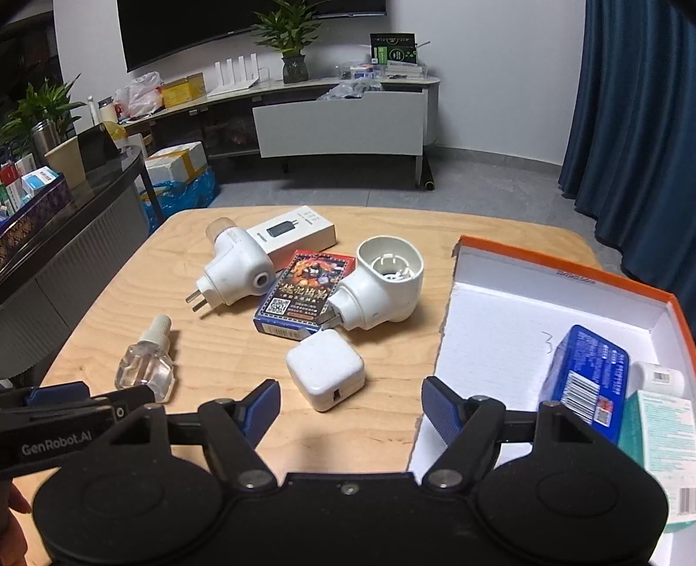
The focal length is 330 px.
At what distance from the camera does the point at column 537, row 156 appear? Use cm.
~135.6 cm.
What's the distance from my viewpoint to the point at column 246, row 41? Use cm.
~115.9 cm.
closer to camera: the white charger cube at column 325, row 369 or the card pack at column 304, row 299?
The white charger cube.
